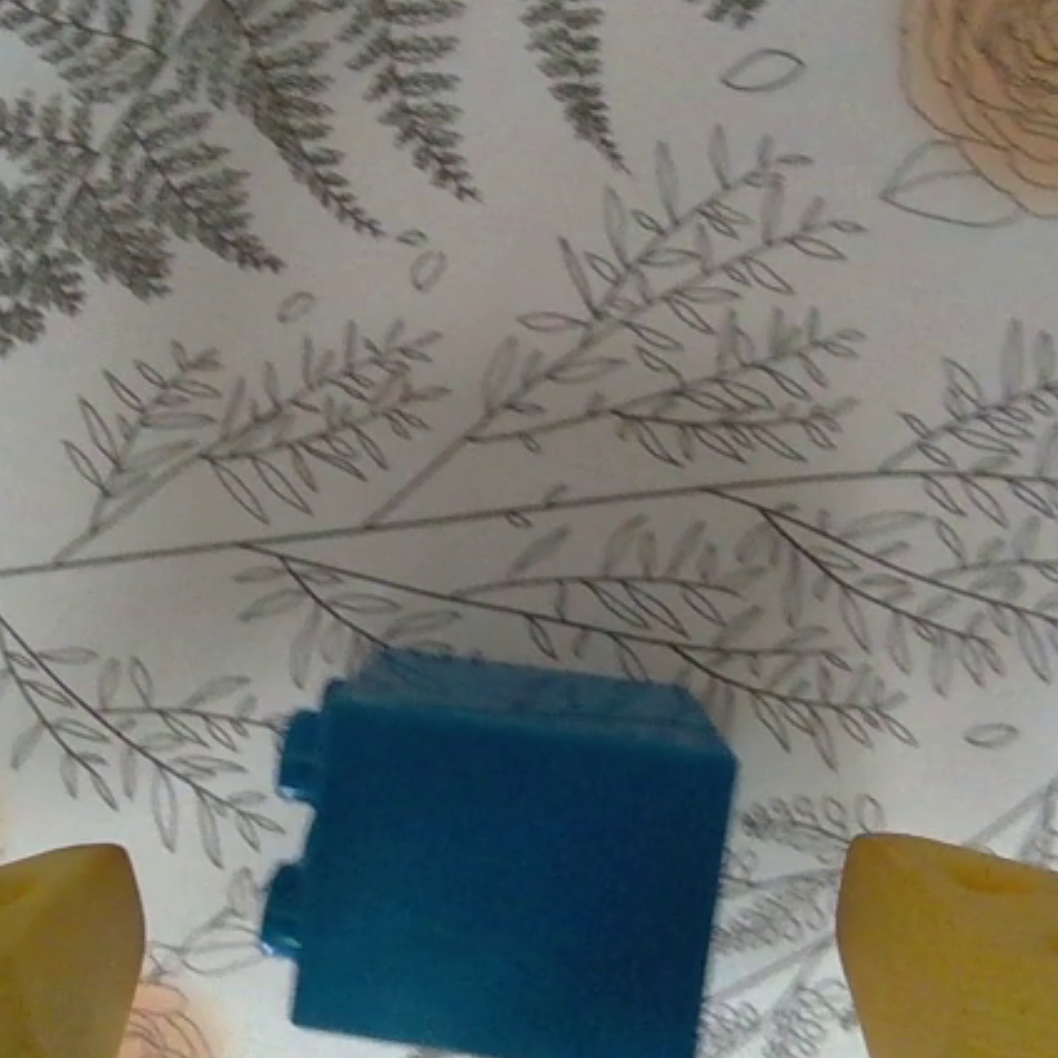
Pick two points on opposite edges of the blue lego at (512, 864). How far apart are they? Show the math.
Actual size ≈ 3.8 cm
Edges: (308, 835), (716, 893)
Size in pixels = √((716 − 308)² + (893 − 835)²) = 412 px
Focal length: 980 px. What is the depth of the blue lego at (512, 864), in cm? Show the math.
Distance = focal length × actual size / size in pixels = 980 × 3.8 / 412 = 9.0 cm
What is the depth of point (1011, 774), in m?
0.116
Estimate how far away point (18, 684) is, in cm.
12.4
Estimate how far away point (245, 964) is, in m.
0.123
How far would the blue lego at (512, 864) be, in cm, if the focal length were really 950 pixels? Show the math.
Distance = focal length × actual size / size in pixels = 950 × 3.8 / 412 = 8.8 cm
